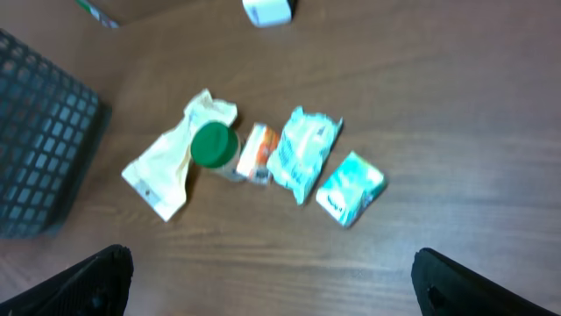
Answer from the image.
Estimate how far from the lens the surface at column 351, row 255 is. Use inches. 13.2
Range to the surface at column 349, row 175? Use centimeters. 34.0
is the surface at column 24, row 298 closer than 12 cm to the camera Yes
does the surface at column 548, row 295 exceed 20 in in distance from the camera No
